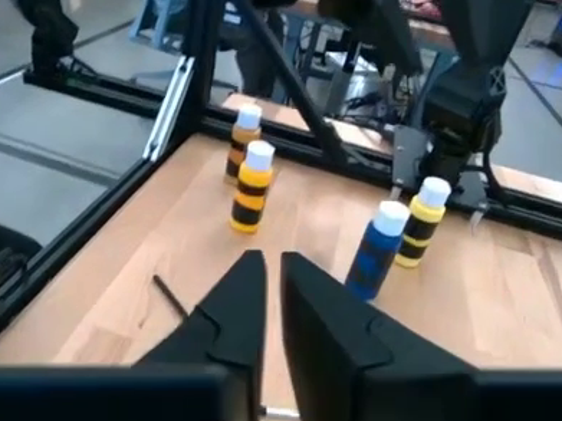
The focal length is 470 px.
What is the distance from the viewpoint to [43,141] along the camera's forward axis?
2.07 m

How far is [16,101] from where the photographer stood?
7.618 feet

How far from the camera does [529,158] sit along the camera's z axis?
122.49 inches

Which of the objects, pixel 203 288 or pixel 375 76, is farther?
pixel 375 76

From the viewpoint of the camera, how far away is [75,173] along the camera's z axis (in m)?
1.92

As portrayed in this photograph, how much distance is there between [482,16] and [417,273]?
1.080 feet

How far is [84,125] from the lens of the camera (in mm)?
2259

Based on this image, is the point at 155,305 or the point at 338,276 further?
the point at 338,276

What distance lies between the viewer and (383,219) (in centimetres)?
42.7

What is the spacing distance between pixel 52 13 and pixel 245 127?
0.35 metres

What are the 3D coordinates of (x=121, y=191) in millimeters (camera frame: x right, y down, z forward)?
(-183, -21, 519)

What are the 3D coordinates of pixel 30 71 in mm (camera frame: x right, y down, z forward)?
(-392, -219, 686)

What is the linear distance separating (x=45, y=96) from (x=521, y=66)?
183.76 inches

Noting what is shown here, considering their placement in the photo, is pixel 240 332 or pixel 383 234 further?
pixel 383 234

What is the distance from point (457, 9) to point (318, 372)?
0.24 meters

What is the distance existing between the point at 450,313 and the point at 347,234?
136 mm

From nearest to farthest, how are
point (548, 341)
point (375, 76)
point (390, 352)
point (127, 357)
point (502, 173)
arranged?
point (390, 352) < point (127, 357) < point (548, 341) < point (502, 173) < point (375, 76)

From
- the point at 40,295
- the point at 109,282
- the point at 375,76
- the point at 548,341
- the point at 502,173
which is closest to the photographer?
the point at 40,295

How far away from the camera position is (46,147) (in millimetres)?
2028

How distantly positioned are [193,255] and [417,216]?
23.2 centimetres

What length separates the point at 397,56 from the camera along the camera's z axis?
0.803 ft

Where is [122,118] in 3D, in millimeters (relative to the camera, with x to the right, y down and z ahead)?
(-845, -491, 2401)

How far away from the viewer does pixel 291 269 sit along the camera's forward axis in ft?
0.31
